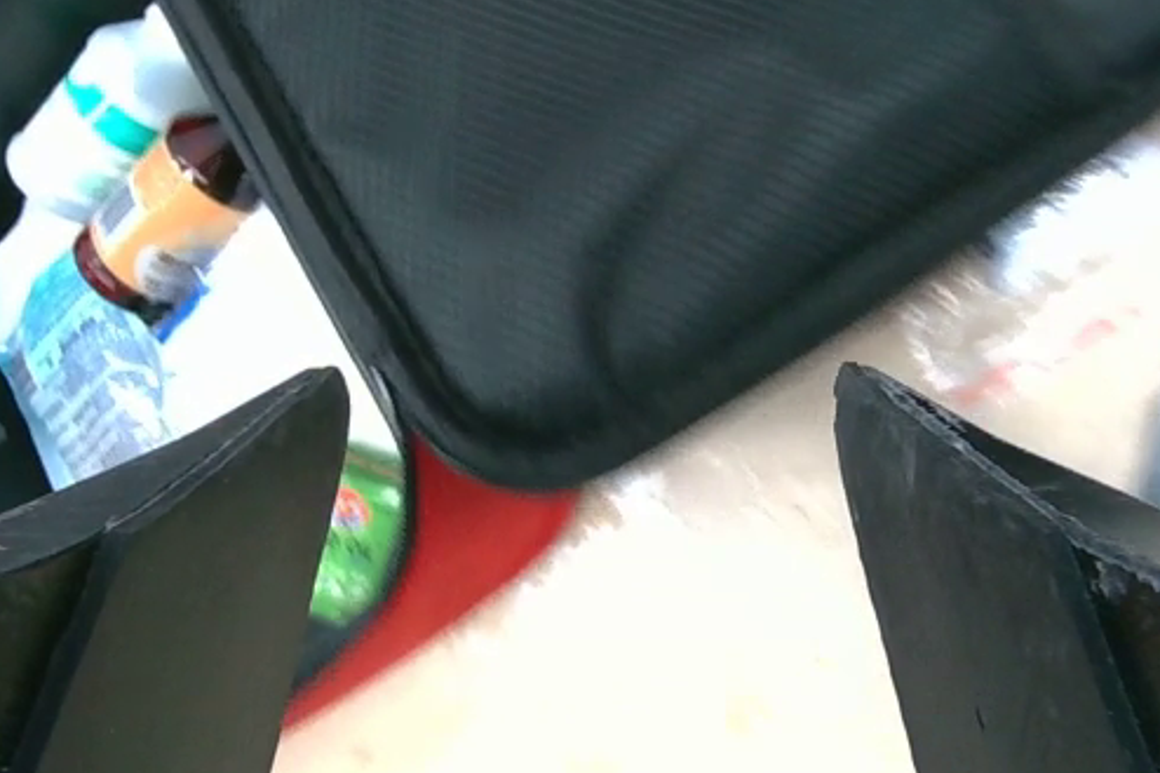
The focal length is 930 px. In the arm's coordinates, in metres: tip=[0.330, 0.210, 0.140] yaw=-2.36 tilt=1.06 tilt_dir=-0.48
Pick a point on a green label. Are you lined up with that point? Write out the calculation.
Green label: at (109, 121)
Going straight down, the gripper lands at: (701, 384)
Offset right in the picture: about -0.224 m
Offset up in the picture: about 0.090 m
Picture right, in the arm's axes = (cos(yaw), sin(yaw)) = (cos(-2.36), sin(-2.36)) = (-0.710, -0.704)
Picture up, in the arm's axes = (-sin(yaw), cos(yaw)) = (0.704, -0.710)
Move = offset right * picture right + offset up * picture up = -0.224 * (-0.710, -0.704) + 0.090 * (0.704, -0.710) = (0.222, 0.094) m
New position = tip + move = (0.330, 0.210) + (0.222, 0.094) = (0.552, 0.304) m
Distance to move = sqrt(0.222^2 + 0.094^2) = 0.241 m
Lined up (within 0.02 m)? 0.241 >= 0.02, so no
